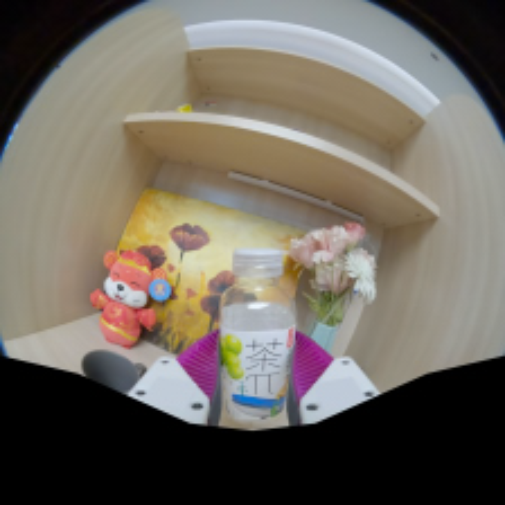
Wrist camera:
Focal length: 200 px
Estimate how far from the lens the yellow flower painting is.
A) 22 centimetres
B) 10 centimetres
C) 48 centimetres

C

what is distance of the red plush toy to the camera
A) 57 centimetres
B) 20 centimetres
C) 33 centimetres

C

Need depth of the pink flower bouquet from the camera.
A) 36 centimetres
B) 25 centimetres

A

